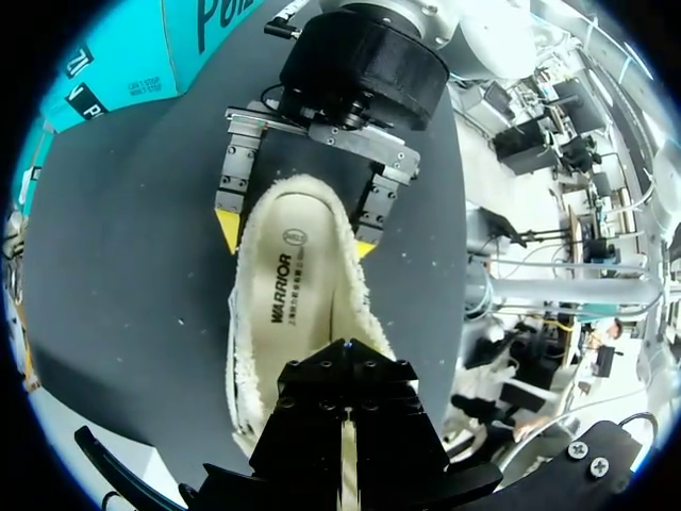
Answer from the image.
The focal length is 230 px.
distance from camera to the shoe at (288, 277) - 161 millimeters
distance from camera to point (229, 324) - 165 millimeters
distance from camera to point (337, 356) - 91 millimeters
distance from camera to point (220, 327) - 162 millimeters
